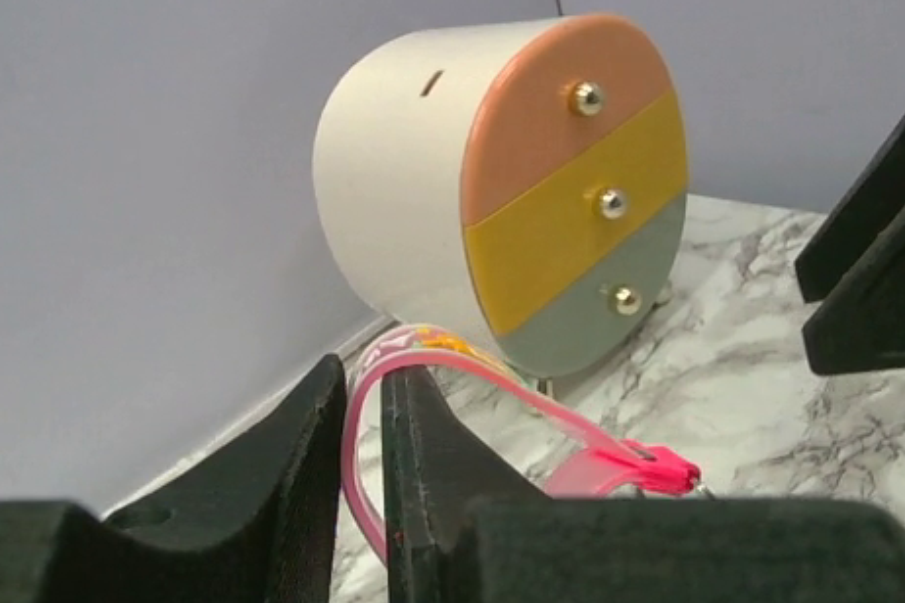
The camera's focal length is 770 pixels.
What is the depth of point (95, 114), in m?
0.54
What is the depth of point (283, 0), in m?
0.62
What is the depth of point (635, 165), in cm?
53.2
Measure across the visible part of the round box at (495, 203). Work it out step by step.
True size ~ 27.3 cm
Edge pixels: (321, 220), (686, 185)
Apparent size = sqrt((686 - 321)**2 + (220 - 185)**2) = 367 px
